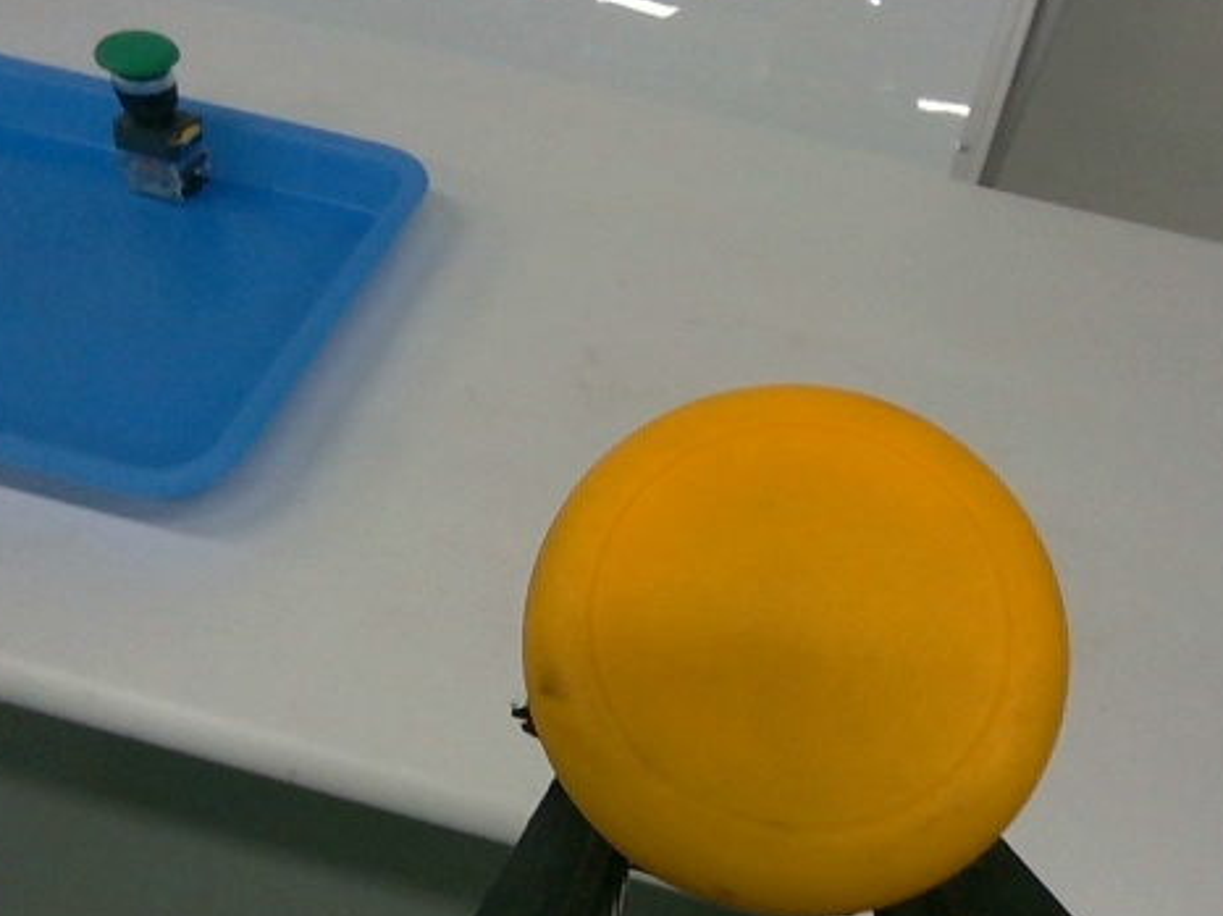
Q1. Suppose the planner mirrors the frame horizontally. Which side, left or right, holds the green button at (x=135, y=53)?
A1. right

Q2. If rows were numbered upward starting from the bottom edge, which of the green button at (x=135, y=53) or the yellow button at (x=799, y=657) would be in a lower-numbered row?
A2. the yellow button

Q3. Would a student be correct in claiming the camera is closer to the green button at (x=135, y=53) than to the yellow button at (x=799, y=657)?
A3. no

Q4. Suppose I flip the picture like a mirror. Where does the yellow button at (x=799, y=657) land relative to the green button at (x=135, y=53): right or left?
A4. left

